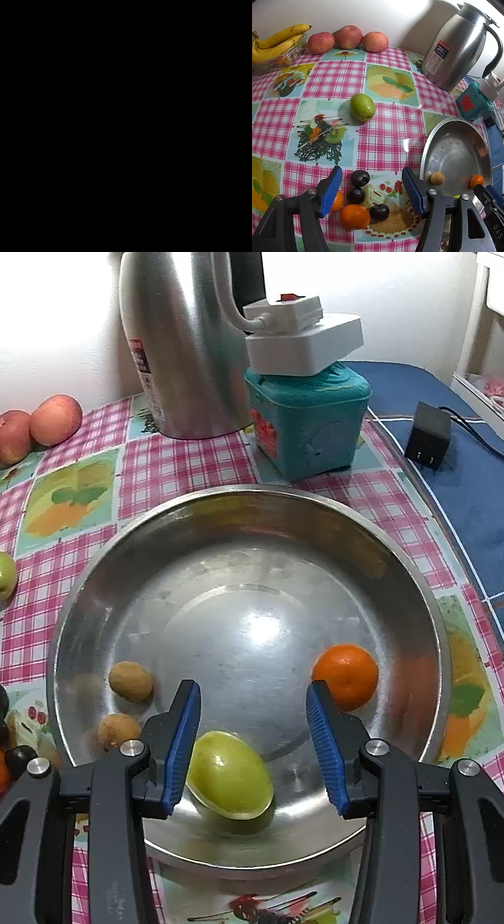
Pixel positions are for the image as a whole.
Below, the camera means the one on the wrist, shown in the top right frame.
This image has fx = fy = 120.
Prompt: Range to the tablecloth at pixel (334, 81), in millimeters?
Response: 224 millimeters

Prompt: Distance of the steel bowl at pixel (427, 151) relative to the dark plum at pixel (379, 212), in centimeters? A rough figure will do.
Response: 11 centimeters

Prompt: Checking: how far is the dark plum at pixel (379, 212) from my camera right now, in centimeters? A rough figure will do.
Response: 13 centimeters

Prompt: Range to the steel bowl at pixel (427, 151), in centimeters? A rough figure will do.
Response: 16 centimeters

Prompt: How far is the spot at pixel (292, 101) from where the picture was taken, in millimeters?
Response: 191 millimeters

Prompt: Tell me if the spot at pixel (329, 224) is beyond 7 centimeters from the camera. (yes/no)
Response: yes

